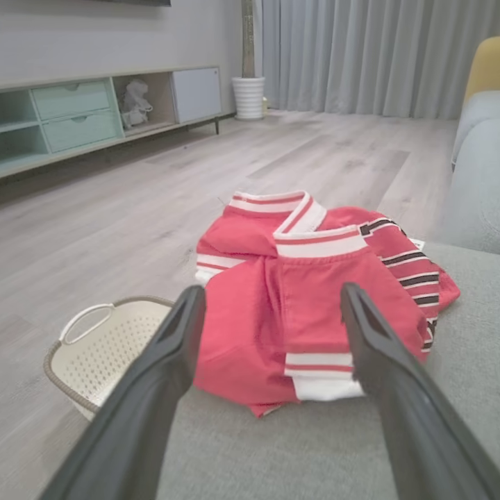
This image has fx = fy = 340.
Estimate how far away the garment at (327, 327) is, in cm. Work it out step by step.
Actual size ≈ 13.4 cm
Endpoints: (327, 209), (327, 401)
Size in the image = 401 - 209 = 192 px
Distance = focal length · actual size / size in the image = 340 · 13.4 / 192 = 23.7 cm
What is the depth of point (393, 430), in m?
0.070
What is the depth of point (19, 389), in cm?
69.1
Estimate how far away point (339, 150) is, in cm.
228.3
